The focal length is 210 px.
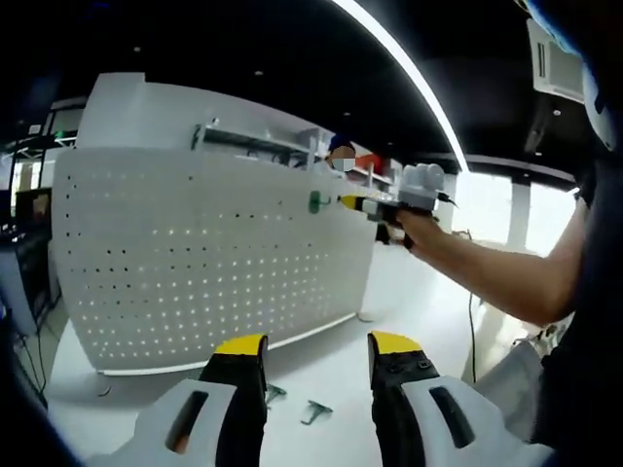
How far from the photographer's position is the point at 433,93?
5.578 feet

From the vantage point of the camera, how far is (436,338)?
0.464 meters

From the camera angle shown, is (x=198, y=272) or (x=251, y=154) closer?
(x=198, y=272)

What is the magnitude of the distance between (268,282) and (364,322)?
34.0 centimetres

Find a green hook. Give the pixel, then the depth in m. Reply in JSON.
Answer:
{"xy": [316, 201], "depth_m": 0.405}

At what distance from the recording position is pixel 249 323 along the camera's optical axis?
1.165ft

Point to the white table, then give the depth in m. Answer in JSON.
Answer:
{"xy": [322, 370], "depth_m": 0.351}

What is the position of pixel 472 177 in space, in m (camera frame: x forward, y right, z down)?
(4.097, 4.144, -1.597)

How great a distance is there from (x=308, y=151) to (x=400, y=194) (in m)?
2.700

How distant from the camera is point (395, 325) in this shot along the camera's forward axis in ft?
1.782

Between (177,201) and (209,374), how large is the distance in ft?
0.831

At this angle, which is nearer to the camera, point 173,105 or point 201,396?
point 201,396

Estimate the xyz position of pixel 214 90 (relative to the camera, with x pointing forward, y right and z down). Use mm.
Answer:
(2079, -1389, -2045)

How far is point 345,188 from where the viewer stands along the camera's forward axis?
0.452 m

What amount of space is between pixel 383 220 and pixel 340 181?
0.148 metres

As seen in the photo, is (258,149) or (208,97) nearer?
(208,97)

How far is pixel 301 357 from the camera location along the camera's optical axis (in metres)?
0.385

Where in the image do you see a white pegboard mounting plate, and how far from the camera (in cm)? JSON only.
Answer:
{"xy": [214, 253], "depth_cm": 29.1}

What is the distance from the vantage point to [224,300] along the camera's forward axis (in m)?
0.314

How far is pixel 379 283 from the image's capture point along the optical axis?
89.5 centimetres
